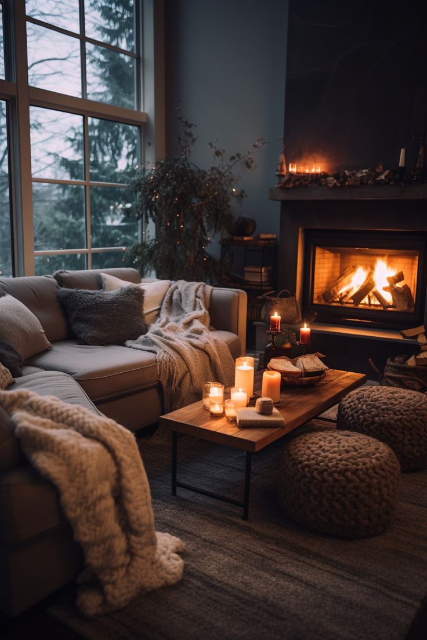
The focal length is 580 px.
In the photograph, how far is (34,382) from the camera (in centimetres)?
242

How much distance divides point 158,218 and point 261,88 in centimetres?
136

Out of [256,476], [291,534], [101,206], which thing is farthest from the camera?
[101,206]

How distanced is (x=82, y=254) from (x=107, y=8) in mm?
2005

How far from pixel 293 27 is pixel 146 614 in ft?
13.1

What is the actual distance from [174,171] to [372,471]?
2.99 m

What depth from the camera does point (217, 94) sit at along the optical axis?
192 inches

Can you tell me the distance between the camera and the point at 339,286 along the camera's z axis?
177 inches

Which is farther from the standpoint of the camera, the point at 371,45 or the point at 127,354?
the point at 371,45

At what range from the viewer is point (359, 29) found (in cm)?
396

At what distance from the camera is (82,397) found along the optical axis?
2287mm

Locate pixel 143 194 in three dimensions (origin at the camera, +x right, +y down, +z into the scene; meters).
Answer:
(-0.54, -0.97, 4.46)

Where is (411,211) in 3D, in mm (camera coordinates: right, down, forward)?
(1345, -741, 3926)

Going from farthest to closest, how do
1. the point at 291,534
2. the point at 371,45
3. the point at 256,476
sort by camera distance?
the point at 371,45, the point at 256,476, the point at 291,534

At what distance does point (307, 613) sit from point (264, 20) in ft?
14.2

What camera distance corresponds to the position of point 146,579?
1719mm

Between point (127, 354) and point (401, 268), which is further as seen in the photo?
point (401, 268)

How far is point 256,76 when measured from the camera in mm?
4656

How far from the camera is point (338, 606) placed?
1.69 metres

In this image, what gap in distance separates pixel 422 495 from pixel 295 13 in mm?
3461

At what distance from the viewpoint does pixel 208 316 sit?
3.56 metres

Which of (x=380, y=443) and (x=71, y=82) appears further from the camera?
(x=71, y=82)

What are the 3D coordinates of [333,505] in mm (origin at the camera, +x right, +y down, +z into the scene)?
(416, 642, 1992)
